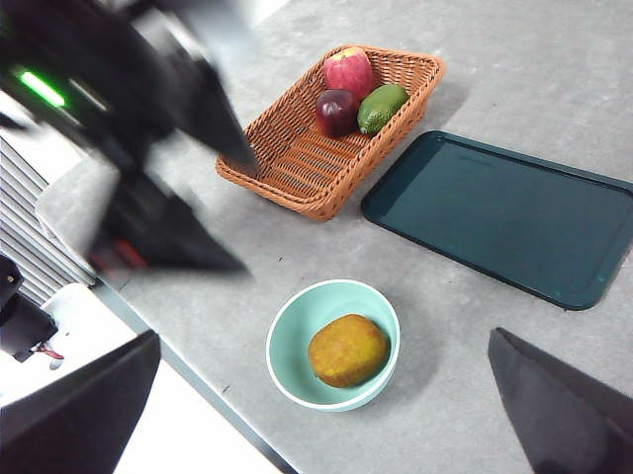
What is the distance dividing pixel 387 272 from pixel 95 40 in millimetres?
356

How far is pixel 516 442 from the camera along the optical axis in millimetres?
350

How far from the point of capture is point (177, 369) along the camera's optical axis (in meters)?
0.477

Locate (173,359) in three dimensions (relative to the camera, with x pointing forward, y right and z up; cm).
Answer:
(48.6, -16.4, -13.5)

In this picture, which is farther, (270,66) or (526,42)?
(270,66)

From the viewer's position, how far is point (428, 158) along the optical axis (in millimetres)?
560

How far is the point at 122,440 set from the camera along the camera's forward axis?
10.4cm

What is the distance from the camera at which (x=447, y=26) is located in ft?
2.424

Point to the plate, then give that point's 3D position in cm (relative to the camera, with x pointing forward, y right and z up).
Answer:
[505, 216], at (47.7, 19.3, 2.0)

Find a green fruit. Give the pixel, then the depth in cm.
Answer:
(381, 108), 55.9 cm

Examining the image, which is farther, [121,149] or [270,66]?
[270,66]

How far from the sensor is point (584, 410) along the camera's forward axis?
3.29 inches

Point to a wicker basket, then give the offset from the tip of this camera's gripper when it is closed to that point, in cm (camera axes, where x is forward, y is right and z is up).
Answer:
(297,168), offset (48.5, -3.8, 12.2)

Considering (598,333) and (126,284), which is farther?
(126,284)

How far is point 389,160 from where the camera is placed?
58.2 cm

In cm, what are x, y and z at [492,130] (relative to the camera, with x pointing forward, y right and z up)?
(56.4, 21.1, 13.2)

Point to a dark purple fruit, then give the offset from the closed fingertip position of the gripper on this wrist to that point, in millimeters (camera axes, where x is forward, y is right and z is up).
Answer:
(337, 110), offset (456, 16, 193)

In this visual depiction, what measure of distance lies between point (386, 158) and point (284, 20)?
50.0 cm

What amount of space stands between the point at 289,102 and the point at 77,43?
1.505ft

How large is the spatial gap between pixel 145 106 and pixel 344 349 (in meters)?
0.263

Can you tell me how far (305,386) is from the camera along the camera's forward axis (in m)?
0.402

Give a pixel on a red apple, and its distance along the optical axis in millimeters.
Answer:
(347, 72), 604 millimeters
